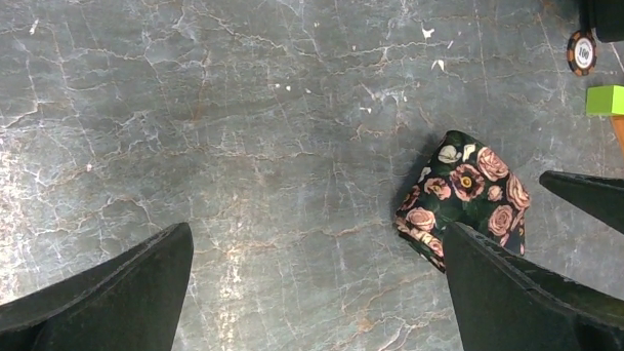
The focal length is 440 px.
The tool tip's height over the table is 128mm.
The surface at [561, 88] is 0mm above the table.
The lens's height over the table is 260mm.
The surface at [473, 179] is 51mm above the table.
